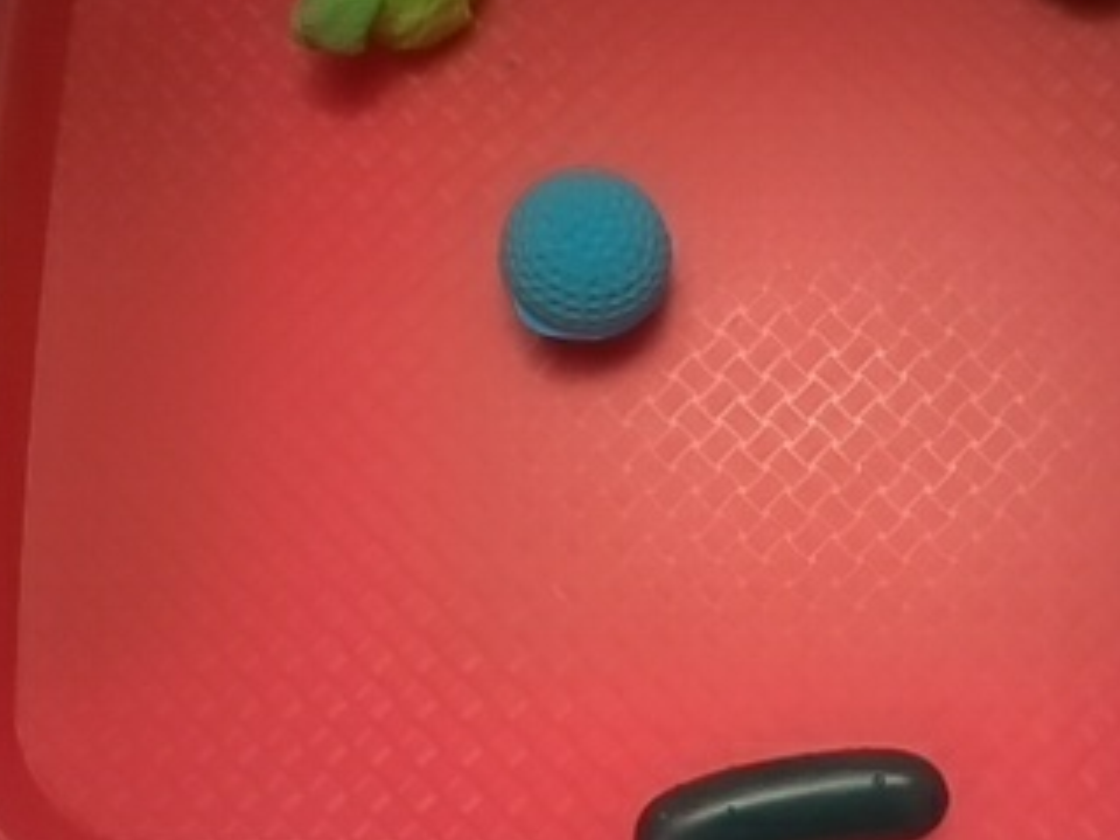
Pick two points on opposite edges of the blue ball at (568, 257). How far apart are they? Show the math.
Actual size ≈ 4.2 cm
Opposite edges: (502, 257), (670, 257)
Apparent size = 670 - 502 = 168 px
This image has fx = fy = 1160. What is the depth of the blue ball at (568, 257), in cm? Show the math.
Distance from the camera = focal length · actual size / apparent size = 1160 · 4.2 / 168 = 29.0 cm
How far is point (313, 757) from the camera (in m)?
0.300
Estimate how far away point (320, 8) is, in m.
0.300
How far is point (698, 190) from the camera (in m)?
0.313
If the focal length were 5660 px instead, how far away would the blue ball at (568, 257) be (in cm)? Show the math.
Distance from the camera = focal length · actual size / apparent size = 5660 · 4.2 / 168 = 141.5 cm
